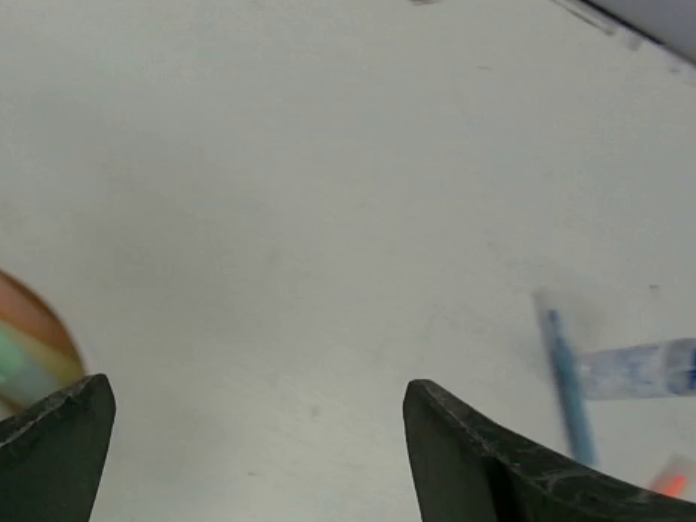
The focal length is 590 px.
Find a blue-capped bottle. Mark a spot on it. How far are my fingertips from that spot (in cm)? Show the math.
Where the fingertips would meet: pixel (255, 391), depth ~ 14.9 cm
Blue-capped bottle: pixel (681, 367), depth ~ 30.6 cm
Forward = object depth - fingertip depth = 30.6 - 14.9 = 15.7 cm
Right of the fingertips ~ 21.7 cm
Down from the fingertips ~ 0.6 cm
Total distance = sqrt(forward**2 + right**2 + down**2) = sqrt(15.7**2 + 21.7**2 + 0.6**2) = 26.8 cm
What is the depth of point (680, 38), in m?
0.456
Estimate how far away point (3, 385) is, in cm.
23.0
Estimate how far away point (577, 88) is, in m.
0.427
